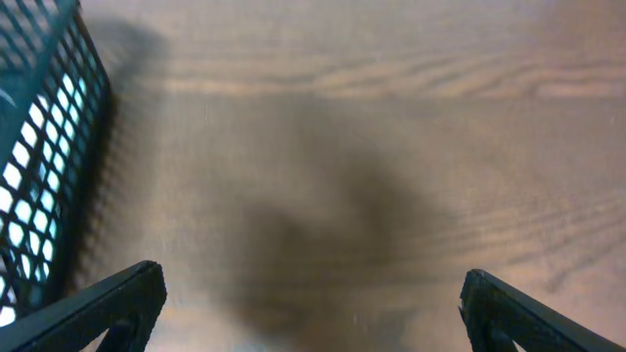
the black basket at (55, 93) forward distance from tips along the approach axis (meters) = 0.11
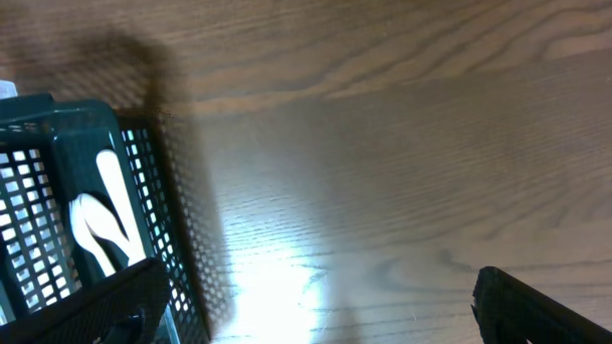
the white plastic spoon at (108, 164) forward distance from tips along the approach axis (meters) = 0.22
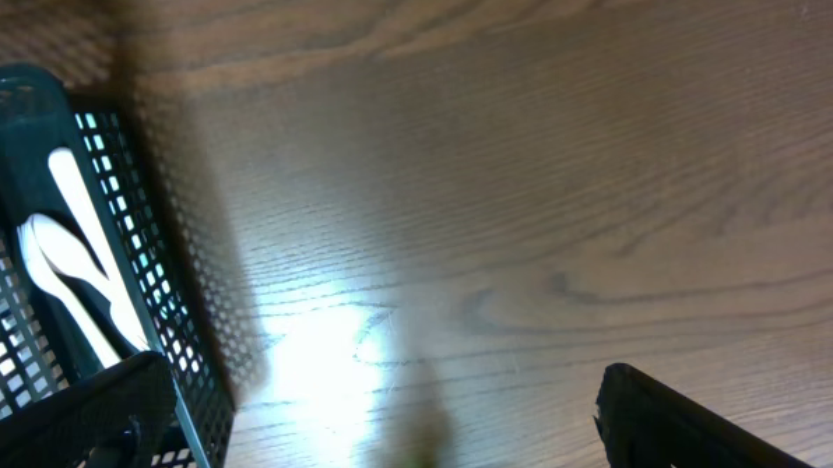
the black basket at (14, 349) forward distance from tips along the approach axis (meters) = 0.17
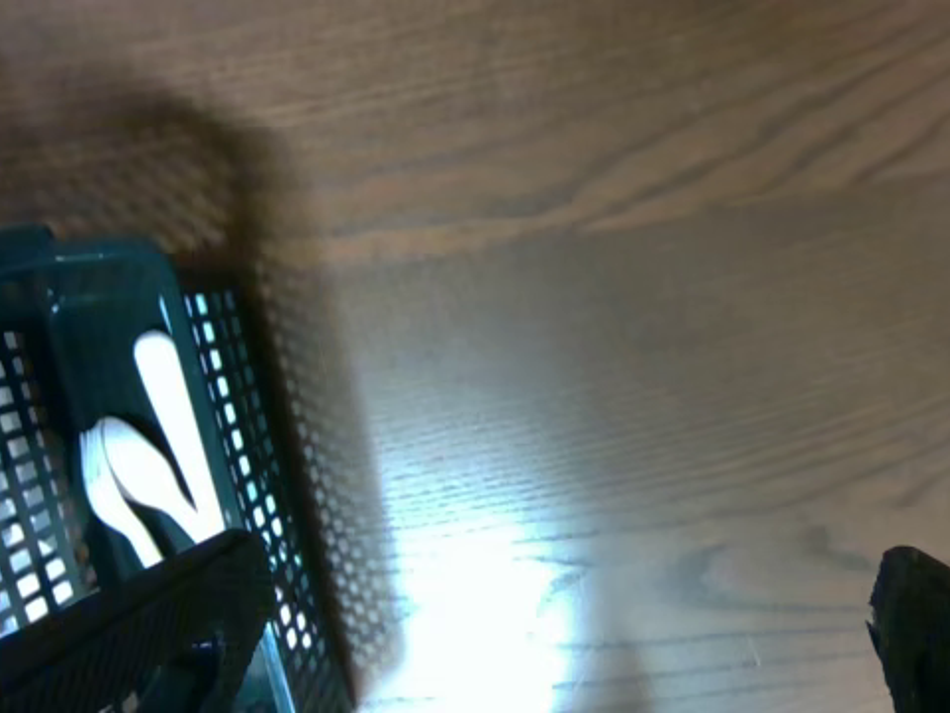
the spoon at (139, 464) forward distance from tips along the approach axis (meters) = 0.20
